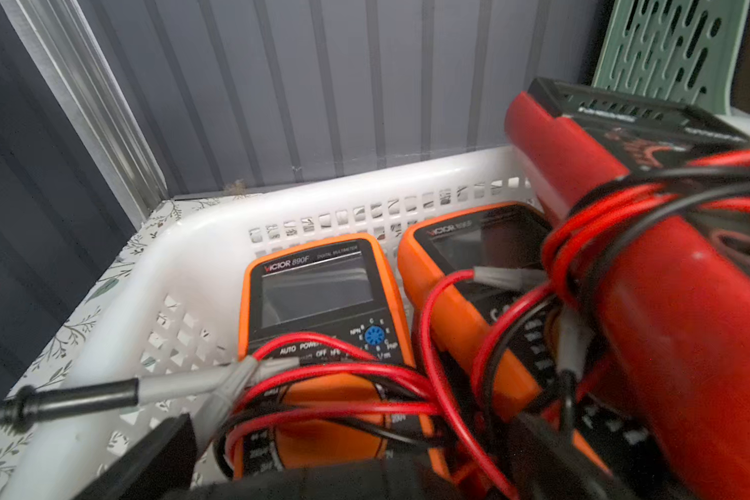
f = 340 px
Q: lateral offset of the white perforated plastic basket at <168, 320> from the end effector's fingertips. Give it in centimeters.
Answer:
left: 8.4
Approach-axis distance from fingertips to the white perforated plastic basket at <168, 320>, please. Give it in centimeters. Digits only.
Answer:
6.5
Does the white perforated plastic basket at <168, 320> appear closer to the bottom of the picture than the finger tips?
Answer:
no
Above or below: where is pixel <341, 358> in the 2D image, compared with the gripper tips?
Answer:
above
